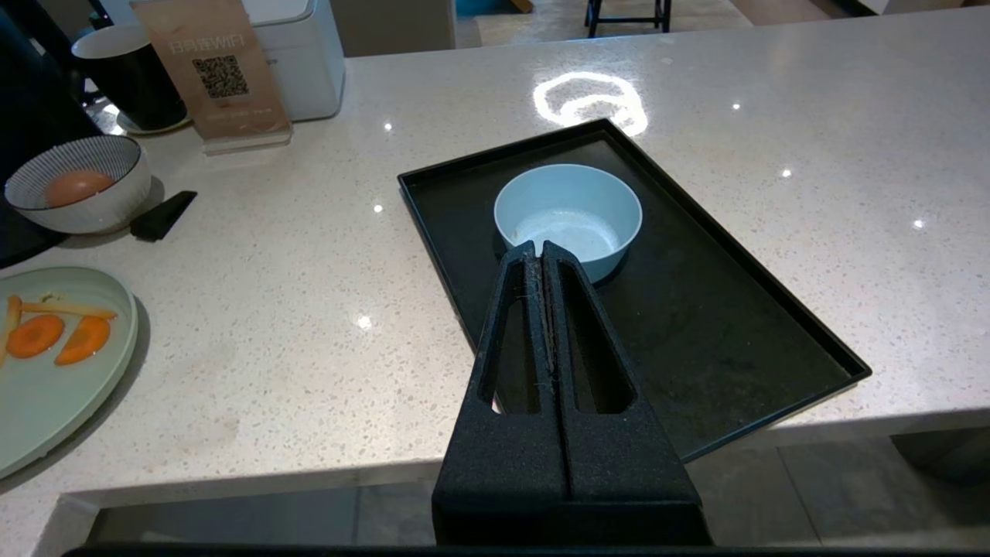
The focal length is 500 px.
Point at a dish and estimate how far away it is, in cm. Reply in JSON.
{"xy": [568, 216], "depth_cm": 47.0}
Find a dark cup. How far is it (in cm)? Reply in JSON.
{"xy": [132, 70], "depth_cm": 55.1}
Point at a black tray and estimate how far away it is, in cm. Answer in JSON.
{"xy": [719, 325], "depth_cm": 38.7}
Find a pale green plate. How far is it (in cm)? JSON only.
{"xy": [46, 371], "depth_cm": 38.8}
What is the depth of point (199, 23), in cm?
49.1
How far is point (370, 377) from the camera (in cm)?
37.7
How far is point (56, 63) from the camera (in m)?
0.540
